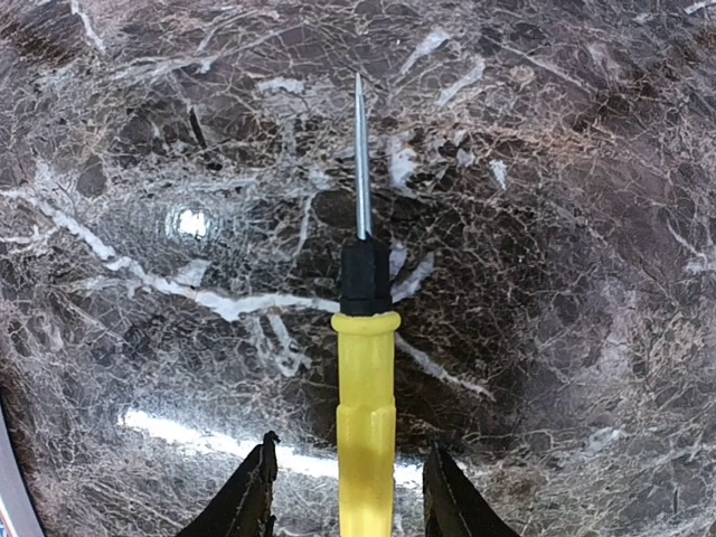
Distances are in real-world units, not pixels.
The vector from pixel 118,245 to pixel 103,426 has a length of 0.07 metres.
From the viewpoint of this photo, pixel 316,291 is 0.12 metres away.
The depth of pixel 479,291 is 0.11 metres.
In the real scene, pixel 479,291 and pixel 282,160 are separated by 0.07 metres, point to point.
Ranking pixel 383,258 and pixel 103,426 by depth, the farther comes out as pixel 103,426.
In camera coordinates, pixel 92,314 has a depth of 0.12 metres.
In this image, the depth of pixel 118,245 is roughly 0.12 metres.
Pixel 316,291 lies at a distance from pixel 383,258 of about 0.03 metres.
